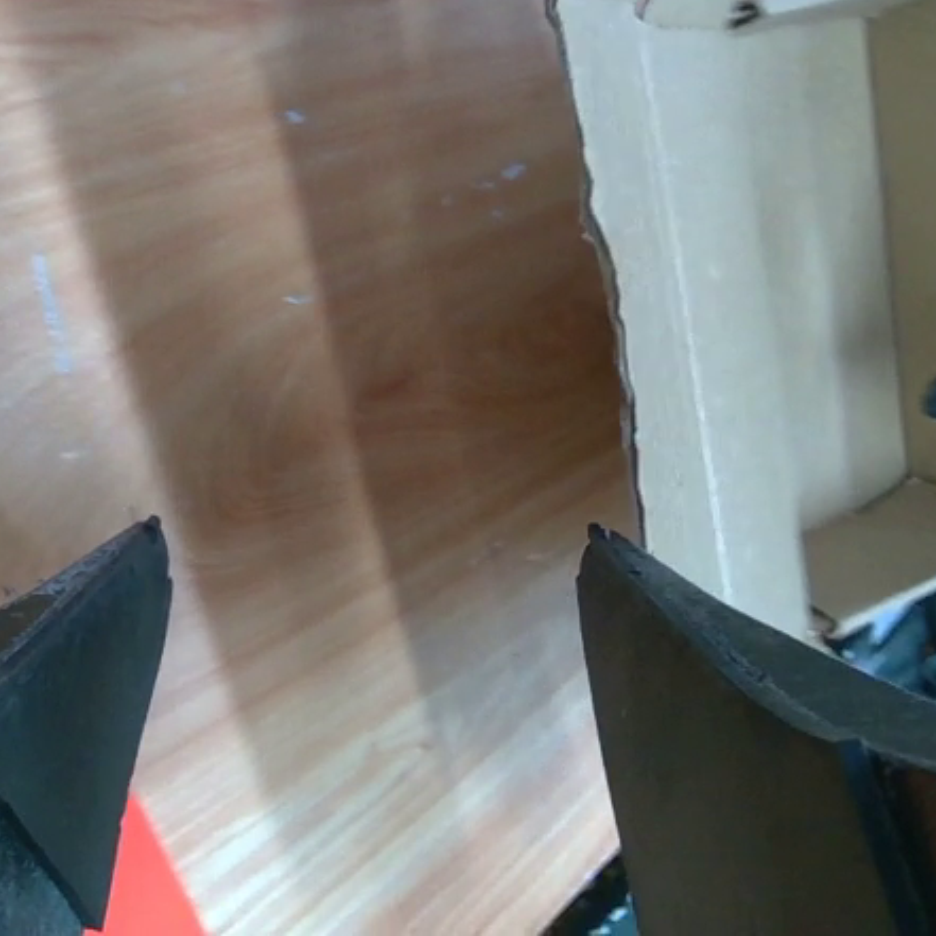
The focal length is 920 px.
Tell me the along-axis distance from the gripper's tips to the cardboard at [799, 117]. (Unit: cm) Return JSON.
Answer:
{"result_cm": 15.6}
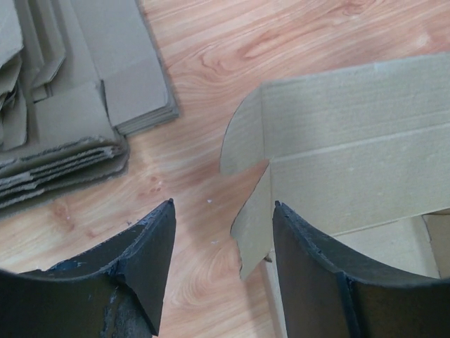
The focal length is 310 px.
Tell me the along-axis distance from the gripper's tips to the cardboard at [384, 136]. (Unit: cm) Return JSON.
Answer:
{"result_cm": 6.2}
